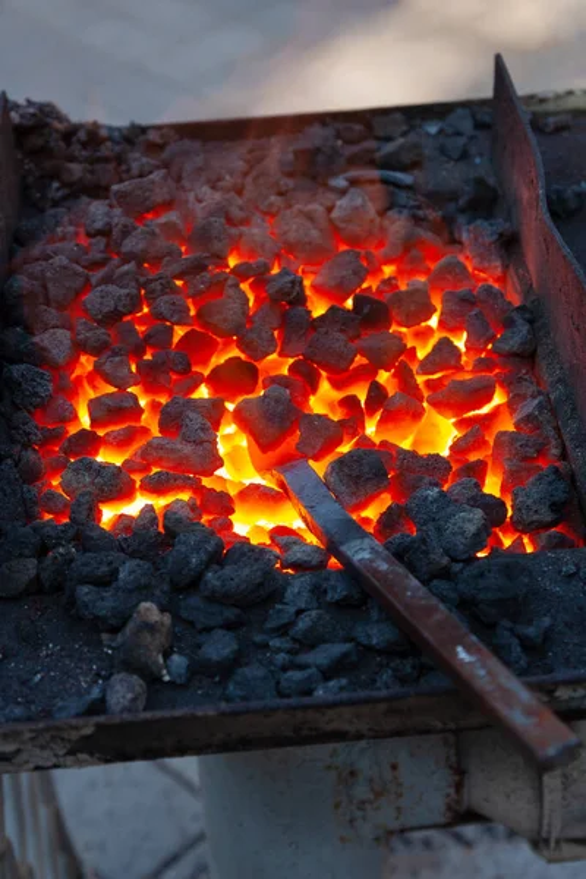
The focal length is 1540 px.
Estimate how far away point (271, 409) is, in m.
1.273
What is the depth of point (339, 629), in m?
1.079
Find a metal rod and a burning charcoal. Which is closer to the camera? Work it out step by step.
Metal rod: at (429, 621), depth ≈ 103.0 cm
Burning charcoal: at (182, 456), depth ≈ 125.1 cm
Depths: 103.0 < 125.1
Answer: metal rod
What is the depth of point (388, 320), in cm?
138.4
